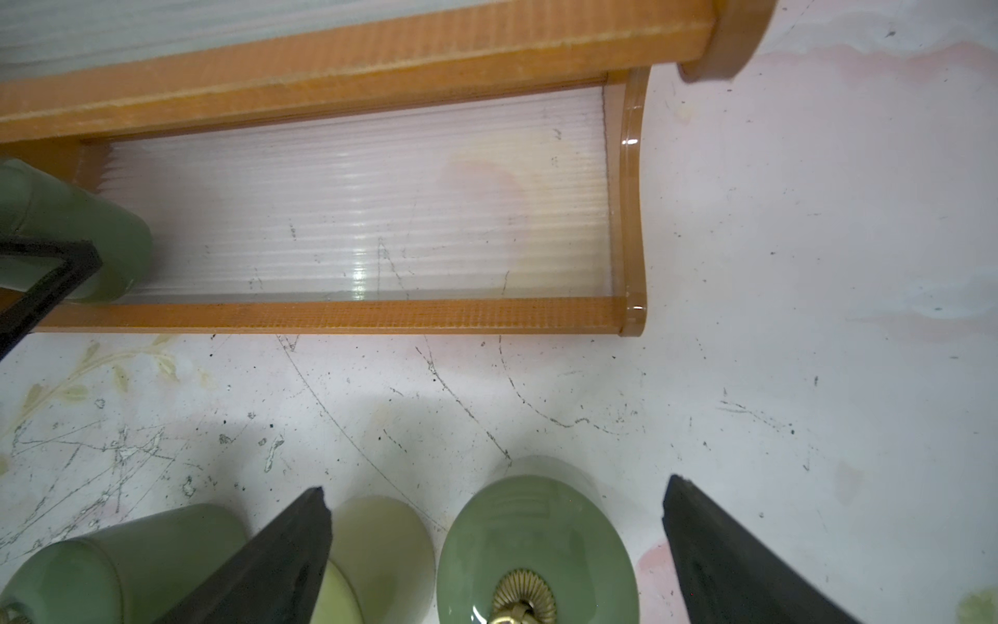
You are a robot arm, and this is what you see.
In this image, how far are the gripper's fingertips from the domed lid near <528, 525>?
56 mm
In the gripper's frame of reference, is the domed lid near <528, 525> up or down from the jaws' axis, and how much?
48 mm down
